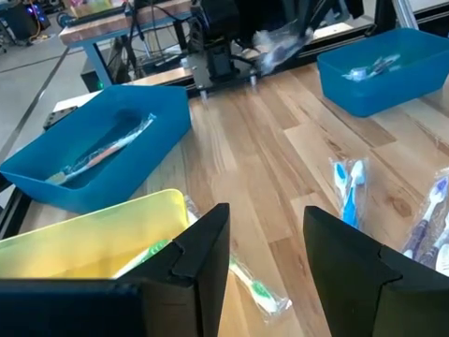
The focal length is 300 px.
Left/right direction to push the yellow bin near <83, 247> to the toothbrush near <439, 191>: right.
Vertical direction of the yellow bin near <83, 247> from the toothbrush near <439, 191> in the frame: down
